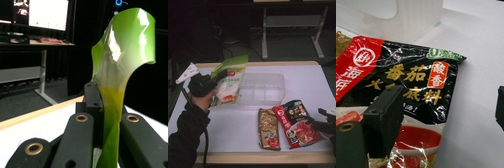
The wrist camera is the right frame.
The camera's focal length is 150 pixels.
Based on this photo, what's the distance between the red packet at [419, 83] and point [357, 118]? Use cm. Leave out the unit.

6.1

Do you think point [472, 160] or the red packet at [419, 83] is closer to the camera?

point [472, 160]

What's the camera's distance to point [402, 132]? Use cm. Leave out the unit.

11.3

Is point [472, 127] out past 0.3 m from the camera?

no

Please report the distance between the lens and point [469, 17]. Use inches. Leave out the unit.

11.3

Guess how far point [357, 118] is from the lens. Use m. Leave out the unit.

0.118

